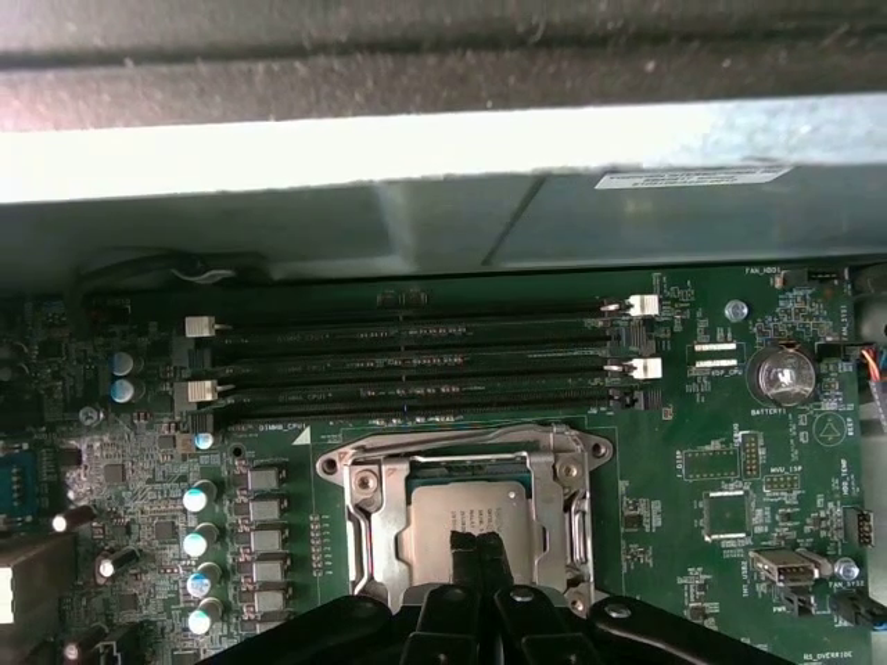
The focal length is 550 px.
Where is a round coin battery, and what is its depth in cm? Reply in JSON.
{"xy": [779, 376], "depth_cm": 18.9}
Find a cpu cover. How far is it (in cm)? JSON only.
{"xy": [555, 473], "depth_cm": 18.6}
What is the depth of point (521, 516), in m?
0.184
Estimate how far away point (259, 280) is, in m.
0.187
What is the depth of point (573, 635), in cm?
8.8
